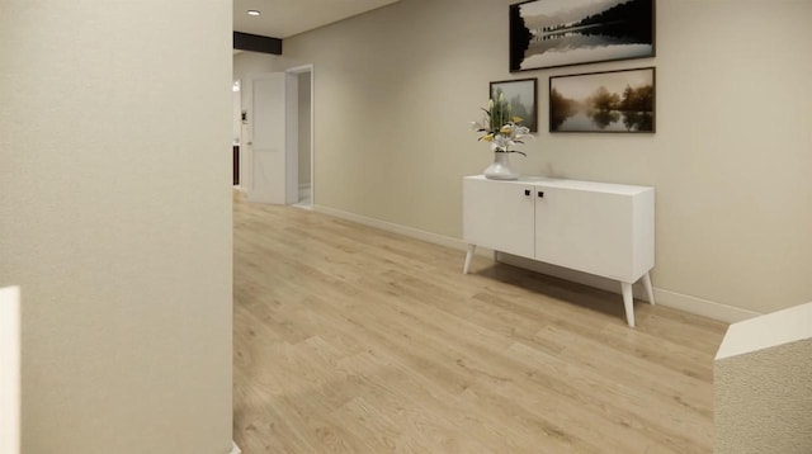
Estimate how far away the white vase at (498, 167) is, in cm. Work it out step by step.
Edges: (483, 174), (517, 174)
Actual size ≈ 25.3 cm
Size in pixels = 517 - 483 = 34 px
Focal length ≈ 460 px
Distance from the camera = focal length × actual size / size in pixels = 460 × 25.3 / 34 = 342.3 cm
